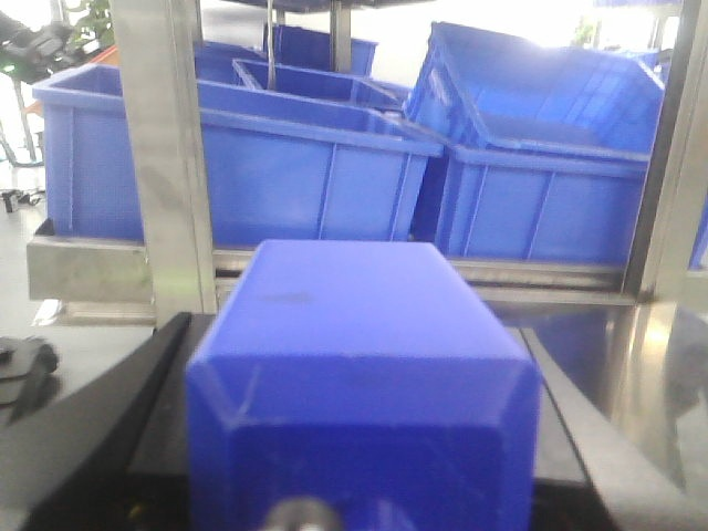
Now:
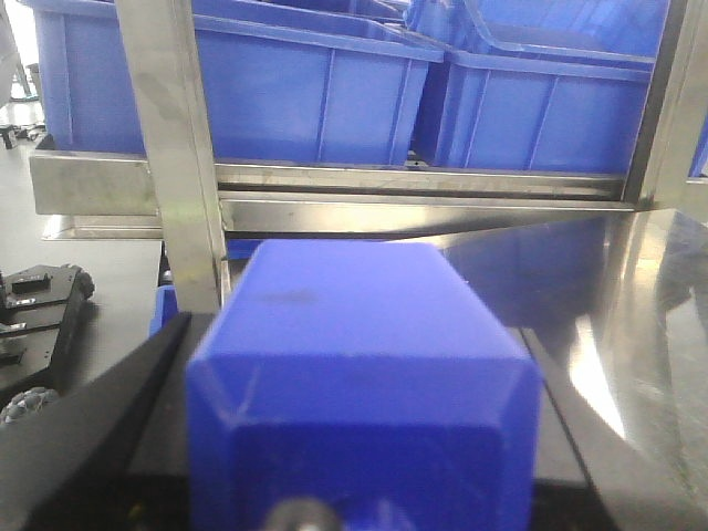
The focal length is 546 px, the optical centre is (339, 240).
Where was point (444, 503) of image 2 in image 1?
on the gripper
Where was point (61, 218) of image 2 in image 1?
[54, 303]
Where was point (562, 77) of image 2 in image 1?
[558, 174]
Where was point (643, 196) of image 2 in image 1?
[643, 288]
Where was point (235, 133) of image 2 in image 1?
[235, 221]
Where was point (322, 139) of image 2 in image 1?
[322, 228]
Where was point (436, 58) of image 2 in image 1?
[435, 152]
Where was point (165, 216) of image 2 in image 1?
[160, 306]
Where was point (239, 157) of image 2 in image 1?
[238, 244]
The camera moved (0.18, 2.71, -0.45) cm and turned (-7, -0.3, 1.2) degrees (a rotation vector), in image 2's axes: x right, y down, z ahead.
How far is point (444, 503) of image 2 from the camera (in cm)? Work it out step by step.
Same point in image 1: it moves with the camera, so can't triangulate
Depth by eye ≈ 6.6 cm
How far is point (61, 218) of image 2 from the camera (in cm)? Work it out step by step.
Same point in image 1: (54, 303)
Lens distortion: small
Corrected for the turn = (54, 303) rotated by (7, 0.3, -1.2) degrees = (60, 242)
Parallax in y = 242 - 218 = 24 px
Pixels from centre = 242 - 240 = 2 px
Depth = (focal length * move down - pixels from centre * move ahead) / parallax = (546 * 2.71 - 2 * (-0.45)) / 24 = (1479.66 - (-0.9)) / 24 = 1480.56 / 24 = 61.7 cm
